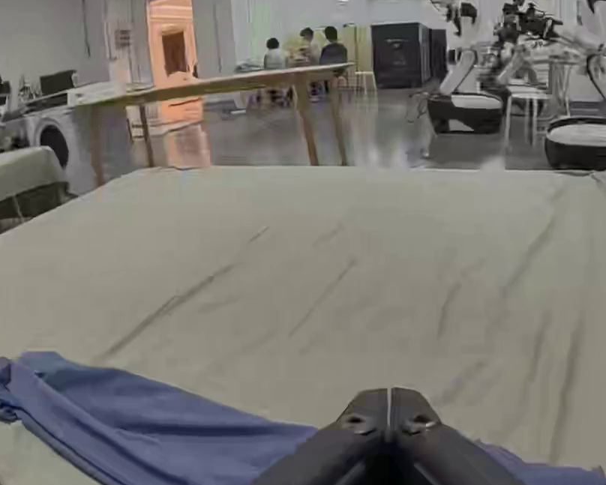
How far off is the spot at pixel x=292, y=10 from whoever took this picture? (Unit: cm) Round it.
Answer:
791cm
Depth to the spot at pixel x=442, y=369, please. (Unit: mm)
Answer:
433mm
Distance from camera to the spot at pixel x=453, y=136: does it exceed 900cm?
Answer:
no
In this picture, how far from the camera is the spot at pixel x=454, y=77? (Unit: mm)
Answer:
3582mm
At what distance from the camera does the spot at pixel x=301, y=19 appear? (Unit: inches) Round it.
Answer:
311in
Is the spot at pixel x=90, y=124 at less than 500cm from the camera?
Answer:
yes
